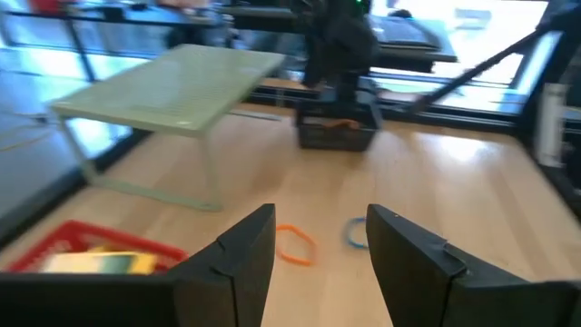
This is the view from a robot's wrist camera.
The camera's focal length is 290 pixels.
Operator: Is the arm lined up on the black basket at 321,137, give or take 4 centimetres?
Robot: No
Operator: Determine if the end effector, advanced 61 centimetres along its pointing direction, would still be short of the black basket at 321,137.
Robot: No
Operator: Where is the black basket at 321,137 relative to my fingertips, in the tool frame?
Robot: 3.9 centimetres right, 7.4 centimetres down, 41.0 centimetres forward
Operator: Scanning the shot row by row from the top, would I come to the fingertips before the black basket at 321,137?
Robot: No
